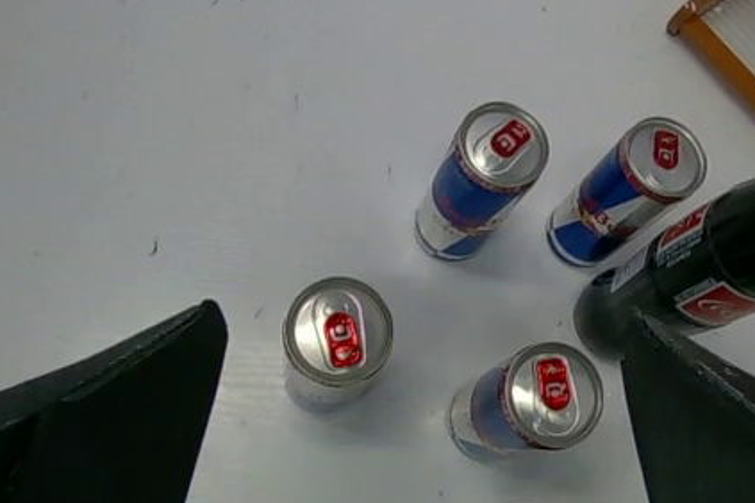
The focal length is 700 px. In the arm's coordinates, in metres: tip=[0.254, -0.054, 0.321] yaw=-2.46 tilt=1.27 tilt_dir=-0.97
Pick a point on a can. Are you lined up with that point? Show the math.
Can: at (493, 163)
Where the gripper would land, going straight down: (319, 452)
Offset right in the image ~ 0.071 m
Offset up in the image ~ 0.140 m
Image right, in the arm's axes = (cos(yaw), sin(yaw)) = (cos(-2.46), sin(-2.46)) = (-0.777, -0.630)
Image up, in the arm's axes = (-sin(yaw), cos(yaw)) = (0.630, -0.777)
Move = offset right * image right + offset up * image up = 0.071 * (-0.777, -0.630) + 0.140 * (0.630, -0.777) = (0.033, -0.154) m
New position = tip + move = (0.254, -0.054) + (0.033, -0.154) = (0.287, -0.208) m
Length of the move = sqrt(0.033**2 + (-0.154)**2) = 0.157 m
Lined up (within 0.02 m)? 0.157 >= 0.02, so no
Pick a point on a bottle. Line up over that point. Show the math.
Bottle: at (743, 252)
Where the gripper would land, going straight down: (319, 452)
Offset right in the image ~ 0.178 m
Offset up in the image ~ 0.081 m
Image right, in the arm's axes = (cos(yaw), sin(yaw)) = (cos(-2.46), sin(-2.46)) = (-0.777, -0.630)
Image up, in the arm's axes = (-sin(yaw), cos(yaw)) = (0.630, -0.777)
Move = offset right * image right + offset up * image up = 0.178 * (-0.777, -0.630) + 0.081 * (0.630, -0.777) = (-0.087, -0.175) m
New position = tip + move = (0.254, -0.054) + (-0.087, -0.175) = (0.167, -0.229) m
Length of the move = sqrt((-0.087)**2 + (-0.175)**2) = 0.195 m
Lined up before the move (within 0.02 m)? 0.195 >= 0.02, so no
